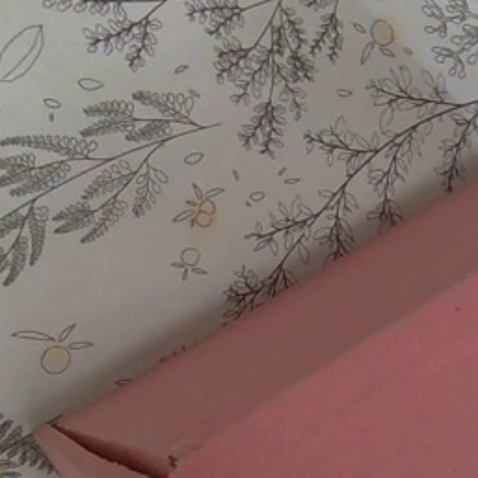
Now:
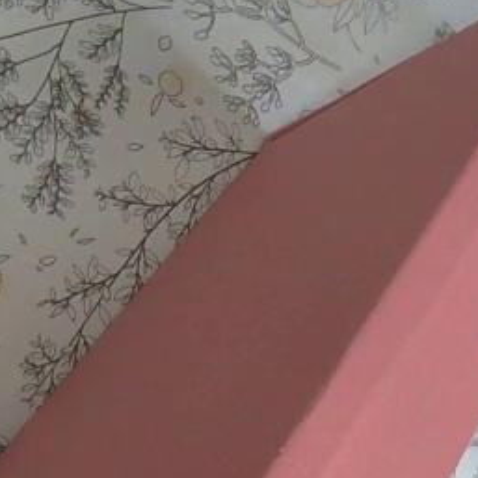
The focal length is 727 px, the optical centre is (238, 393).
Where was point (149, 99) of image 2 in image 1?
[361, 47]
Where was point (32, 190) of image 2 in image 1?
[247, 129]
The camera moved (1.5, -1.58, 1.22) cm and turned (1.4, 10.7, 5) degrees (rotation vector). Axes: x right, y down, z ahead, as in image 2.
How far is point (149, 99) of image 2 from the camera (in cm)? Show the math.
Same point in image 1: (361, 47)
Lens distortion: small
With the camera's turn undone = (361, 47) rotated by (-1.4, -10.7, -5) degrees = (195, 69)
Disparity in x = 195 - 149 = 46 px
Pixels from centre = 195 - 238 = -43 px
Depth = (focal length * move right - pixels from centre * move ahead) / disparity = (727 * 1.5 - (-43) * 1.22) / 46 = (1090.5 - (-52.46)) / 46 = 1142.96 / 46 = 24.8 cm
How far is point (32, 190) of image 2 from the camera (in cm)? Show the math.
Same point in image 1: (247, 129)
Lens distortion: small
With the camera's turn undone = (247, 129) rotated by (-1.4, -10.7, -5) degrees = (88, 151)
Disparity in x = 88 - 32 = 56 px
Pixels from centre = 88 - 238 = -150 px
Depth = (focal length * move right - pixels from centre * move ahead) / disparity = (727 * 1.5 - (-150) * 1.22) / 56 = (1090.5 - (-183)) / 56 = 1273.5 / 56 = 22.7 cm
